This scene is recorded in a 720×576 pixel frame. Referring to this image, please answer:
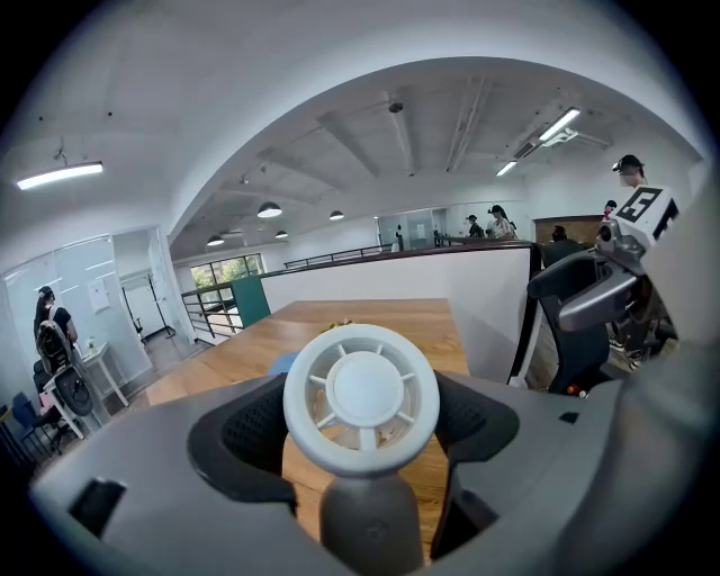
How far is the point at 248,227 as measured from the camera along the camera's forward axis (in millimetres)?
5235

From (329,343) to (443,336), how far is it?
0.53 metres

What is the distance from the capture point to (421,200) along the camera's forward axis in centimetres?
493.9

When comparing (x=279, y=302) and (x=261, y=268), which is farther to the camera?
(x=261, y=268)

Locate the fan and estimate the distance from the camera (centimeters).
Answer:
(360, 393), 8.3 centimeters

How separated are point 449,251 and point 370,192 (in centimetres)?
551.0

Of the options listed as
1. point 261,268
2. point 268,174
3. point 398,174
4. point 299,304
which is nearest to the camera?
point 299,304

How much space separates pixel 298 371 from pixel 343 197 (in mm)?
6509

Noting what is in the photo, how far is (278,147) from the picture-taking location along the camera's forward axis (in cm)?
266.7

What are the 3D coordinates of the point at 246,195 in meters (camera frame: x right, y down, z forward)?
(-3.265, -2.712, 3.970)

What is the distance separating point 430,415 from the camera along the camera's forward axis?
0.07 meters

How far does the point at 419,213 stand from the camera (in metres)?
5.11

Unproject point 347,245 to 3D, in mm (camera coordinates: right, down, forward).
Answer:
(-499, -1617, 6163)

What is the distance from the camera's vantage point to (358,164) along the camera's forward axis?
4165 mm

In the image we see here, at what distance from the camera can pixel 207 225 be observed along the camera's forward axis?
425.0 centimetres

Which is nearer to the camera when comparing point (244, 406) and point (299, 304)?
point (244, 406)

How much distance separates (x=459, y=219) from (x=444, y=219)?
18.72 inches

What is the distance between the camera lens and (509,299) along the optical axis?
2.348 ft
